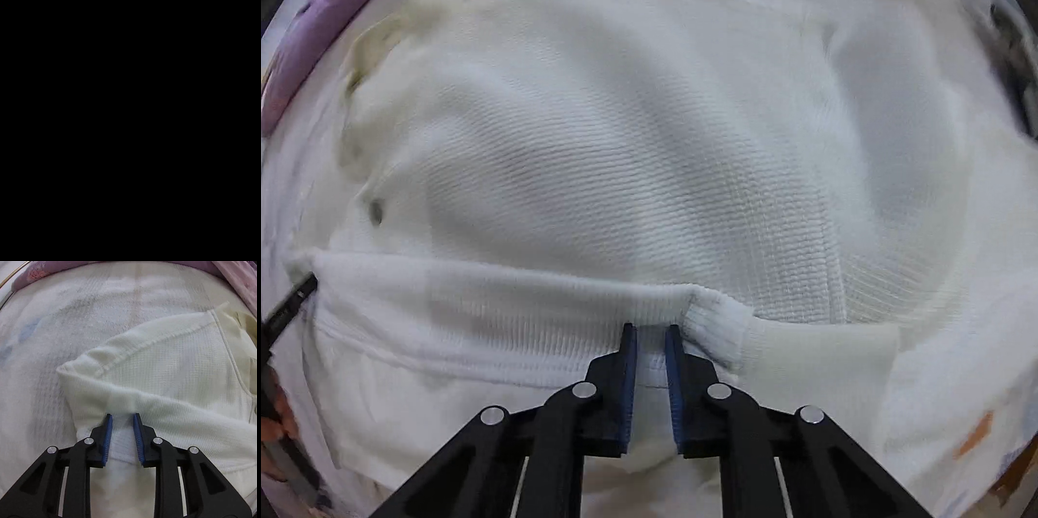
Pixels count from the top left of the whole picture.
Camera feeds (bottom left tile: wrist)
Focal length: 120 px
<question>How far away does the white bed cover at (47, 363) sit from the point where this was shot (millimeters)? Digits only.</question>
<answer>131</answer>
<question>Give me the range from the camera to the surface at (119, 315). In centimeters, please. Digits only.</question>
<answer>13.9</answer>
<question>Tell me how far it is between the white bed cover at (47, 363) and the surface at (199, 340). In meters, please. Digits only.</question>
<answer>0.197</answer>
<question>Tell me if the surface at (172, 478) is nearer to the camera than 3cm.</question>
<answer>No.</answer>
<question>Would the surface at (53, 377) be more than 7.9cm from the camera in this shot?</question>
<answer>Yes.</answer>
